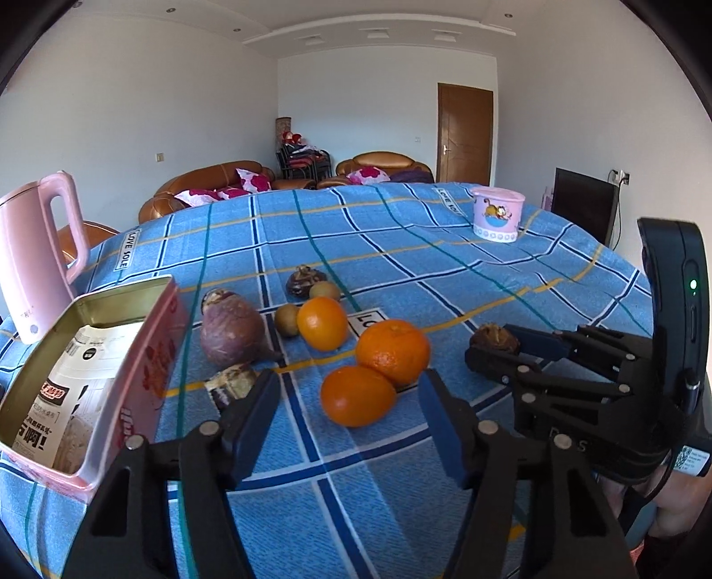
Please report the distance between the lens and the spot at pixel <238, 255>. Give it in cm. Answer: 34.3 centimeters
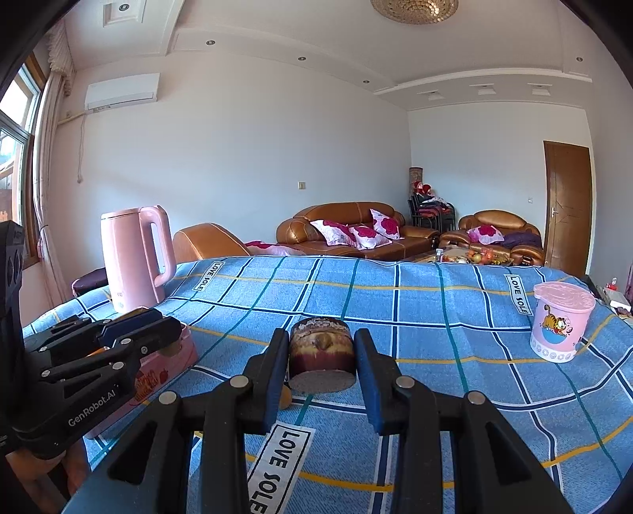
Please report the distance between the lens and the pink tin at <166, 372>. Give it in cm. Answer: 22.2 centimeters
